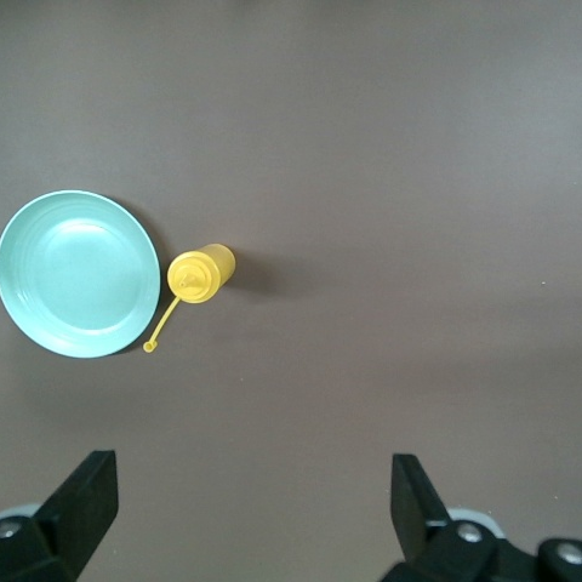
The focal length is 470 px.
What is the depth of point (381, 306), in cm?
56.5
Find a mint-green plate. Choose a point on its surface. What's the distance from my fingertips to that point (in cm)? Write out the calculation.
Where the fingertips would meet: pixel (258, 463), depth ~ 16.4 cm
Mint-green plate: pixel (76, 266), depth ~ 56.7 cm
Forward = object depth - fingertip depth = 56.7 - 16.4 = 40.3 cm
Right of the fingertips ~ -24.7 cm
Down from the fingertips ~ -9.2 cm
Distance = sqrt(forward**2 + right**2 + down**2) = sqrt(40.3**2 + (-24.7)**2 + (-9.2)**2) = 48.2 cm
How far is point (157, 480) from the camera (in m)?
0.620
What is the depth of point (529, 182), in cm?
53.2
